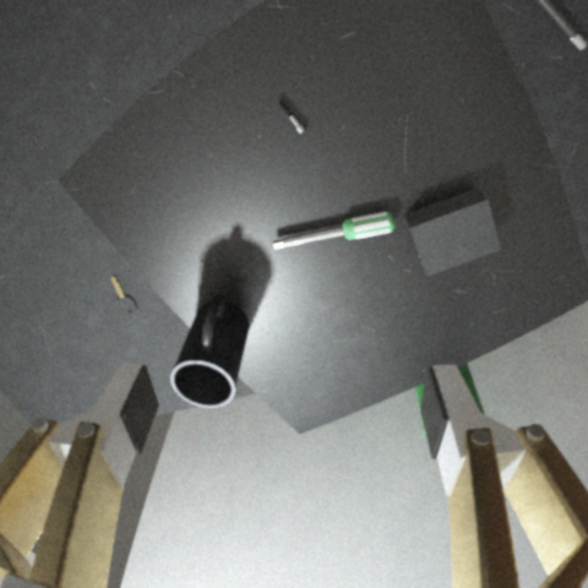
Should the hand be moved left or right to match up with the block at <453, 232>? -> Right, that's it.
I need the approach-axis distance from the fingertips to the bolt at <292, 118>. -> 29.3 cm.
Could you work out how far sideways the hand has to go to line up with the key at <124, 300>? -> From here, 21.7 cm to the left.
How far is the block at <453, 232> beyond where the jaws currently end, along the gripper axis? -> About 26.9 cm along the axis.
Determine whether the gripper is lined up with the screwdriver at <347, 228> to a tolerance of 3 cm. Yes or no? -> no
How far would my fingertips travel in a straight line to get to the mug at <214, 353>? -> approx 29.5 cm
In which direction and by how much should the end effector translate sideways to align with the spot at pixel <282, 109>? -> From here, 2.2 cm to the left.
